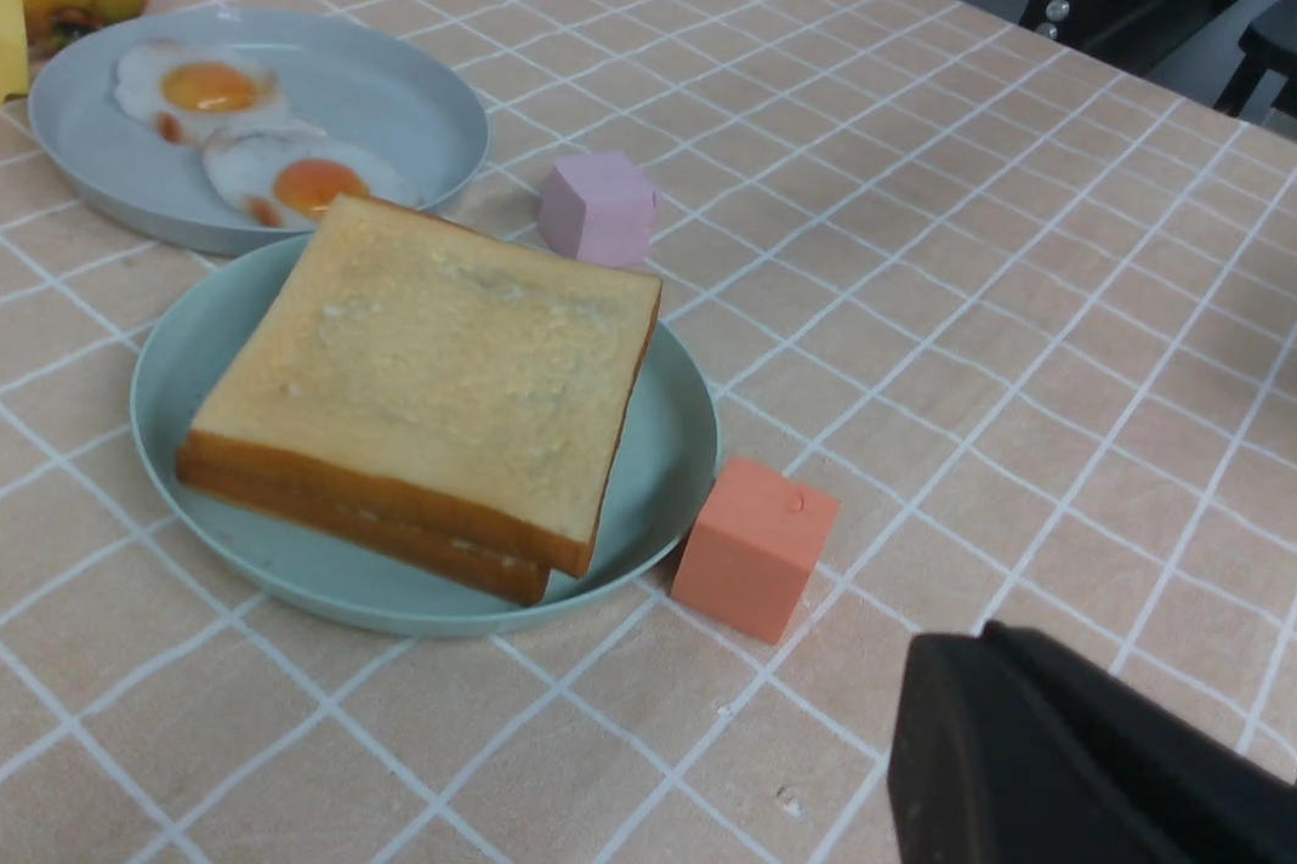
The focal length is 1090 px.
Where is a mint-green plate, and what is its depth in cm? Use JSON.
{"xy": [353, 586], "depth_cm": 31.5}
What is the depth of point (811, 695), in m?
0.318
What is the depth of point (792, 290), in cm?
47.1
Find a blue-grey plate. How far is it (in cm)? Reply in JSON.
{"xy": [391, 103], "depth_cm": 52.4}
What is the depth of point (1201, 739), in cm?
9.4
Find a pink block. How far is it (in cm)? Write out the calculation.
Position in the image: (596, 198)
Endpoints: (543, 198), (656, 215)
Size in pixels = √((656 − 543)² + (215 − 198)²) = 114 px
Physical size ≈ 4.7 cm
Depth = focal length × physical size ÷ size in pixels = 1090 × 4.7 ÷ 114 = 44.9 cm
